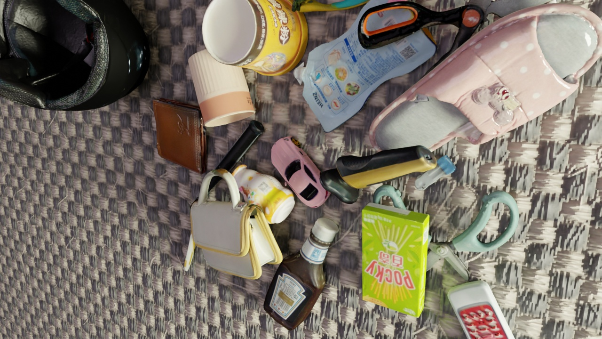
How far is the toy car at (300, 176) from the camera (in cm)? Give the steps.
Edges: (276, 141), (323, 203)
Physical size across the view ≈ 12.0 cm
Size in pixels = √((323 − 276)² + (203 − 141)²) = 78 px
Focal length ≈ 430 px
Depth = focal length × physical size / size in pixels = 430 × 12.0 / 78 = 66.2 cm
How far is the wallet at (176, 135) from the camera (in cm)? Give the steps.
Edges: (153, 99), (203, 172)
Physical size across the view ≈ 15.8 cm
Size in pixels = √((203 − 153)² + (172 − 99)²) = 88 px
Depth = focal length × physical size / size in pixels = 430 × 15.8 / 88 = 77.2 cm
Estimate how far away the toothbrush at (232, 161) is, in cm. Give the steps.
Edges: (261, 123), (207, 189)
Physical size across the view ≈ 14.5 cm
Size in pixels = √((261 − 207)² + (189 − 123)²) = 85 px
Depth = focal length × physical size / size in pixels = 430 × 14.5 / 85 = 73.4 cm
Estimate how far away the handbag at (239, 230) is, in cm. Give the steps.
Edges: (226, 170), (226, 273)
Physical size across the view ≈ 16.6 cm
Size in pixels = 273 − 170 = 103 px
Depth = focal length × physical size / size in pixels = 430 × 16.6 / 103 = 69.3 cm
